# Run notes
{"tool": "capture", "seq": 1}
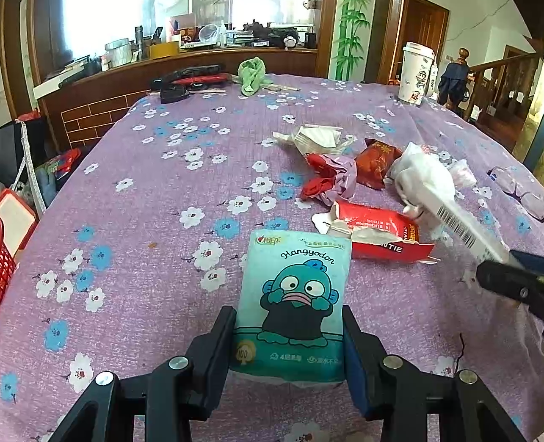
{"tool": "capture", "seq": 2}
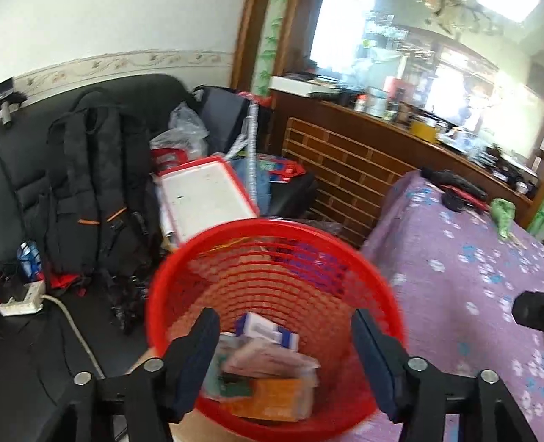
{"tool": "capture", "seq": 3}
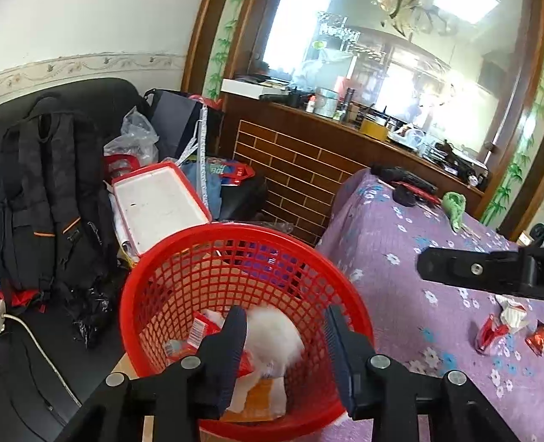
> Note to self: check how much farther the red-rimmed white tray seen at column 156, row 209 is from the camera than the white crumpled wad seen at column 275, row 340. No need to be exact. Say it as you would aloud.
Four hundred twenty-four millimetres
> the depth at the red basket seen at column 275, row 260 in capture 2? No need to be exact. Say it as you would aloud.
Two hundred eighty-seven millimetres
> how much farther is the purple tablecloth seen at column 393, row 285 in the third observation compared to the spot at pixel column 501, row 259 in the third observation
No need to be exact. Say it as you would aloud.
Two hundred twenty-two millimetres
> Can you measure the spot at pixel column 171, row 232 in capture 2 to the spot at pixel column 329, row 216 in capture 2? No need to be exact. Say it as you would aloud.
Seven hundred twenty-six millimetres
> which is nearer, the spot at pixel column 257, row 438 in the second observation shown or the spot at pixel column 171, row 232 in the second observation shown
The spot at pixel column 257, row 438 in the second observation shown
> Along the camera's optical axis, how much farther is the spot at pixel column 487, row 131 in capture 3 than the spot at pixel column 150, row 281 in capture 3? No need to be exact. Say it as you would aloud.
Six hundred twenty-two millimetres
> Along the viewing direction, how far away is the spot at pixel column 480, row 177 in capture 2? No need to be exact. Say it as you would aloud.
Six hundred ninety-three millimetres
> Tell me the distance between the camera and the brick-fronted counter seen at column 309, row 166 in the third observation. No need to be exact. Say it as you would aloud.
One thousand seventeen millimetres
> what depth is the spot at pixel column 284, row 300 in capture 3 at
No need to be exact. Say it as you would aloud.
Two hundred eighty-three millimetres
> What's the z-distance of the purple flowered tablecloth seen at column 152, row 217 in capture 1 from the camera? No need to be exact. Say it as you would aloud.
Two hundred twenty-two millimetres
